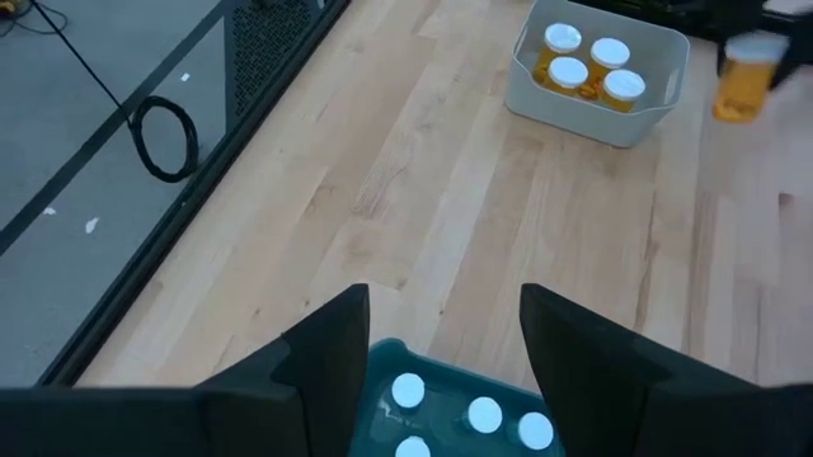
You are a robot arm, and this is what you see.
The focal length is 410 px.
Q: From the camera's view, is it untrue that the bottle near column 755, row 50 is not to the left of the round white cap near column 484, row 408? Answer in JSON.
A: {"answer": "no"}
Q: If you edit the photo so the round white cap near column 484, row 408 and the bottle near column 755, row 50 trade places, would the bottle near column 755, row 50 then be on the left or right of the round white cap near column 484, row 408? Answer in JSON.
A: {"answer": "left"}
